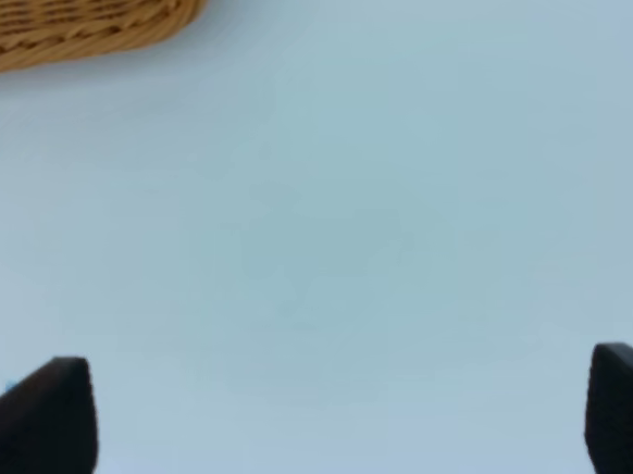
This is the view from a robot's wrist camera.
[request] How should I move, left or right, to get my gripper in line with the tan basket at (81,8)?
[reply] left
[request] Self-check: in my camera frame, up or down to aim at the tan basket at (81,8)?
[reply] up
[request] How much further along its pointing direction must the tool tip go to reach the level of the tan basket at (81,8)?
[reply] 0.286 metres
